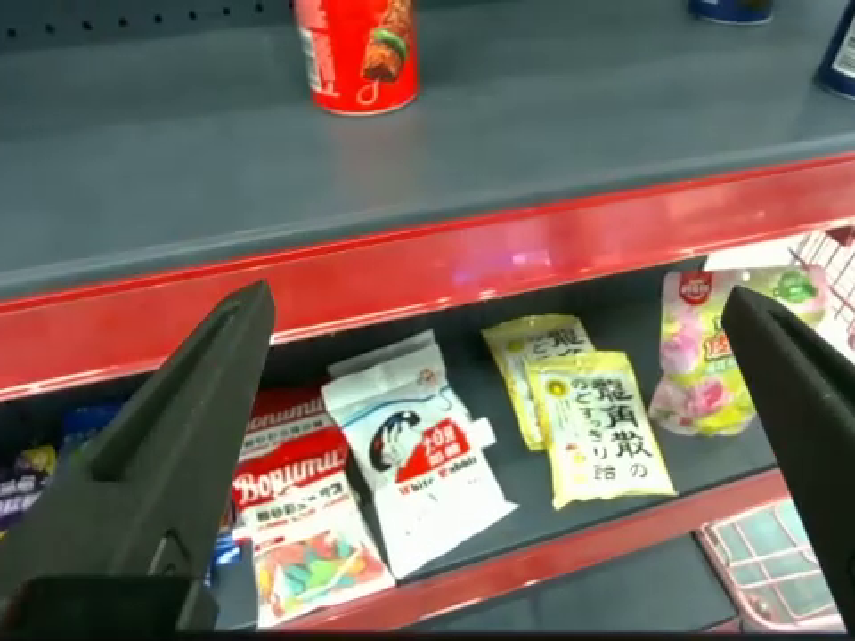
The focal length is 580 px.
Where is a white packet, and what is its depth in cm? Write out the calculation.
Location: (394, 406)
Endpoints: (370, 368), (457, 546)
Span in pixels = sqrt((457 - 370)**2 + (546 - 368)**2) = 198 px
Physical span ~ 21.3 cm
Distance from the camera = focal length * physical span / span in pixels = 580 * 21.3 / 198 = 62.4 cm
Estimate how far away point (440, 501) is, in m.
0.596
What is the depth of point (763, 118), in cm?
33.5
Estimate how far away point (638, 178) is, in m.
0.289
